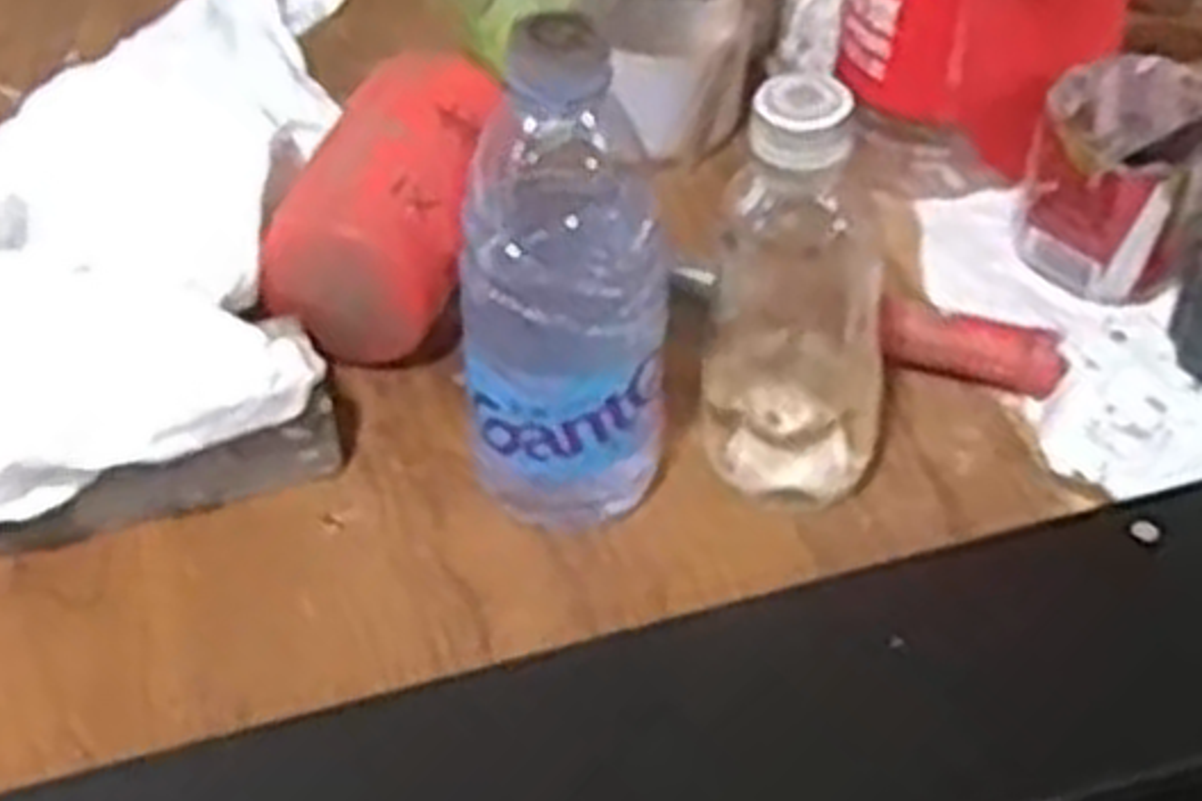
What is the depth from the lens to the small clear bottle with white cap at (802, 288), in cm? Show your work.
Edge pixels: (810, 73), (785, 500)
Real size parallel to the image plane ≈ 14.7 cm
Apparent size = √((810 - 785)² + (500 - 73)²) = 428 px
Focal length ≈ 1700 px
Depth = focal length × real size / apparent size = 1700 × 14.7 / 428 = 58.4 cm
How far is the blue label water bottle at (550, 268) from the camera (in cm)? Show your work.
Edge pixels: (564, 12), (564, 527)
Real size parallel to the image plane ≈ 17.9 cm
Apparent size = 527 - 12 = 515 px
Depth = focal length × real size / apparent size = 1700 × 17.9 / 515 = 59.1 cm
